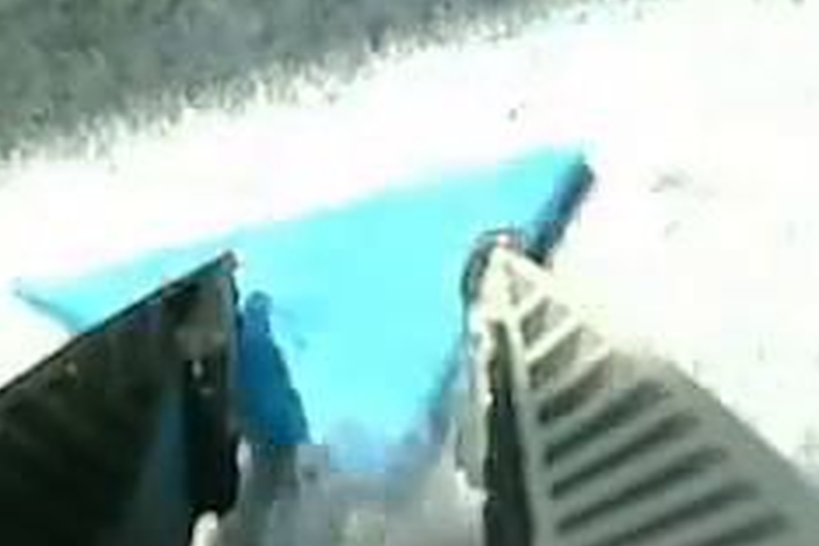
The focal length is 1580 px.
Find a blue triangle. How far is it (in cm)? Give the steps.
Pixel: (348, 341)
Opposite edges: (299, 218), (363, 465)
Apparent size = √((363 - 299)² + (465 - 218)²) = 255 px
Real size ≈ 2.1 cm
Distance from the camera = focal length · real size / apparent size = 1580 · 2.1 / 255 = 13.0 cm
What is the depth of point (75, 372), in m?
0.112
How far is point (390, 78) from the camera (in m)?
0.137
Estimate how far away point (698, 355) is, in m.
0.128
